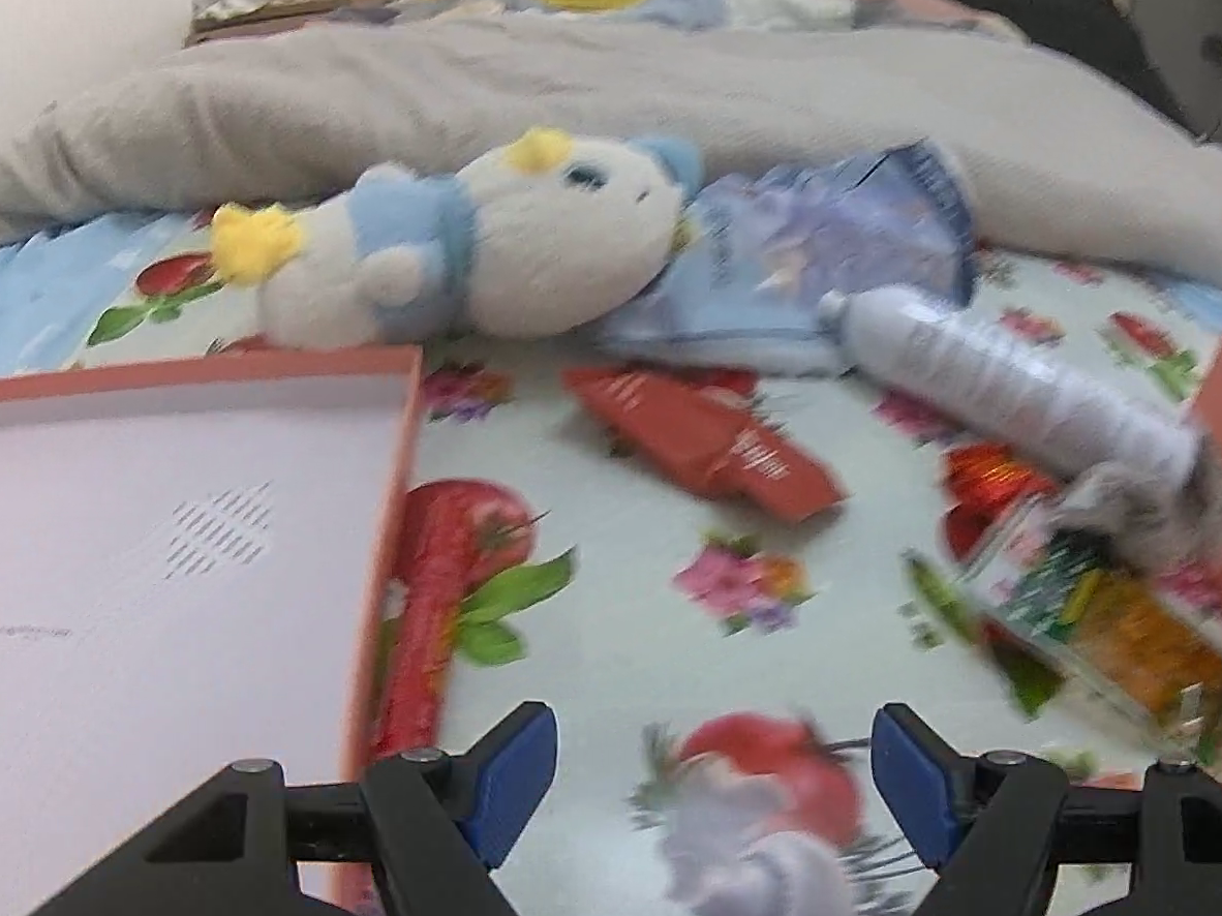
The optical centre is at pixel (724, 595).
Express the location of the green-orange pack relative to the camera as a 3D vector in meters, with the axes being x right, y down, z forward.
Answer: [0.173, 0.039, 0.315]
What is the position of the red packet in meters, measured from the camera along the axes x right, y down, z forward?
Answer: [-0.003, -0.046, 0.358]
